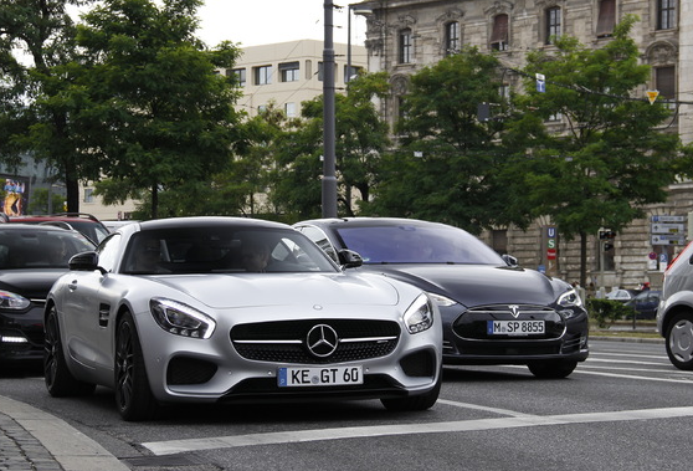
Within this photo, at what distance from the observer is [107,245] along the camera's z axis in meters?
11.3

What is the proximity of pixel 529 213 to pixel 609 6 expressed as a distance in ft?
63.4

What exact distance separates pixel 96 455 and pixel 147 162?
3180cm

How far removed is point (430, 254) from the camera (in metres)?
14.4

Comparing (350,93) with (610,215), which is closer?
(610,215)

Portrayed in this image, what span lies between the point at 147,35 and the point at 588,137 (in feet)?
56.7

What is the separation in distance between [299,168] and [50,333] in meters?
51.7

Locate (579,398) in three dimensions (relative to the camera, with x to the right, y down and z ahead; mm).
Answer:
(1725, 1205, 11054)

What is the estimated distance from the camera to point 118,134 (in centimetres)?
3969

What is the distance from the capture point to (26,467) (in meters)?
6.92

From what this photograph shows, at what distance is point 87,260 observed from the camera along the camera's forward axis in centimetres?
1066

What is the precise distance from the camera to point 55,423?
29.9ft

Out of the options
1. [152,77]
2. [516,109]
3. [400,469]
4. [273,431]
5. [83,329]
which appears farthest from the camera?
[516,109]

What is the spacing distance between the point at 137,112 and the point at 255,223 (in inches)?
1187

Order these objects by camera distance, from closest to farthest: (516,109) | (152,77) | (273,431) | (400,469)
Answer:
(400,469), (273,431), (152,77), (516,109)

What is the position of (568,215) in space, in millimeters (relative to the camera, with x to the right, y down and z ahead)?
(7201, -645, 48489)

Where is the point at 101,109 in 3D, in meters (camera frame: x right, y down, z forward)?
(-6.43, -3.29, 39.06)

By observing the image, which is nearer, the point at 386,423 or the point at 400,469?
the point at 400,469

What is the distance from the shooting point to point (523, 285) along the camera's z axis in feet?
42.5

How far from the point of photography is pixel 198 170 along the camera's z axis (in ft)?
129

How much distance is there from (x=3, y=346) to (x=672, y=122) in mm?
50426

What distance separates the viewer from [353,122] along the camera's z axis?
6305cm
